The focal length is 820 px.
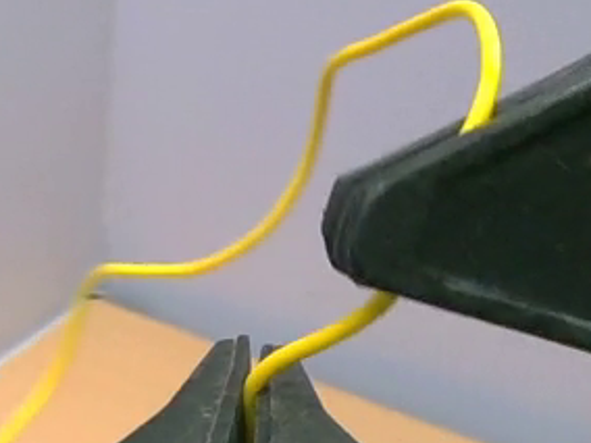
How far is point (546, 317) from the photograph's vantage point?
10.4 cm

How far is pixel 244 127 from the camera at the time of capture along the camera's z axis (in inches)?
31.59

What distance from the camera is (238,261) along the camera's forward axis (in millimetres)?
862

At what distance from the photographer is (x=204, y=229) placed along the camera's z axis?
2.835 ft

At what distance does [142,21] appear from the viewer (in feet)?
2.643

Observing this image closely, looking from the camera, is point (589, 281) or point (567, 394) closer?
point (589, 281)

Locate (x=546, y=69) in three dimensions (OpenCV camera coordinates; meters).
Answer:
(0.203, -0.123, 0.670)

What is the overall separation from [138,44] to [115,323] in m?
0.288

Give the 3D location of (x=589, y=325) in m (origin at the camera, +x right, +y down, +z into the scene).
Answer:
(0.038, 0.013, 0.104)

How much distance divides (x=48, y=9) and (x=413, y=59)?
31.9 cm

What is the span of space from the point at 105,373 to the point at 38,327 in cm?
9.5

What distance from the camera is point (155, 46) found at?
2.657 feet

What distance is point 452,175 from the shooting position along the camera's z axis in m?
0.102

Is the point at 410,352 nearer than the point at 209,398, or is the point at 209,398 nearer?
the point at 209,398

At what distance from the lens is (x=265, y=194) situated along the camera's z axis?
82.0 cm

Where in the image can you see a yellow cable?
(204, 261)

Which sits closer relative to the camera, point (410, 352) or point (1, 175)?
point (1, 175)

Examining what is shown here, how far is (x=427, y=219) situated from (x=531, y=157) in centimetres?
1.6
